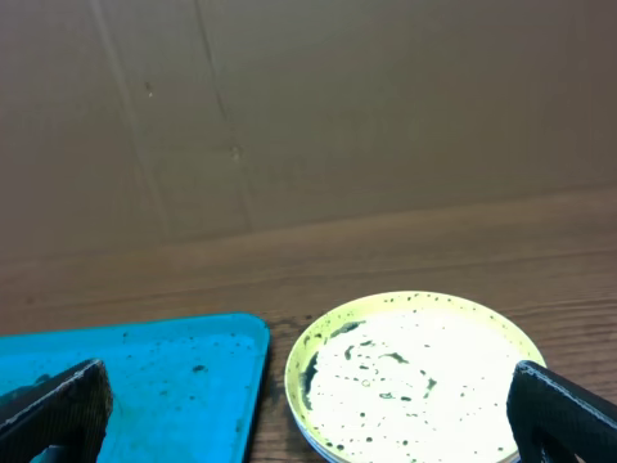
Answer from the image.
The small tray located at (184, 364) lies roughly 330 mm from the fingertips.
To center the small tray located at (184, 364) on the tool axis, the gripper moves 117 mm left and 206 mm down.
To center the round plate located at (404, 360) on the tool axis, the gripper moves 76 mm right and 162 mm down.
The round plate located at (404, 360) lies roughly 259 mm from the fingertips.
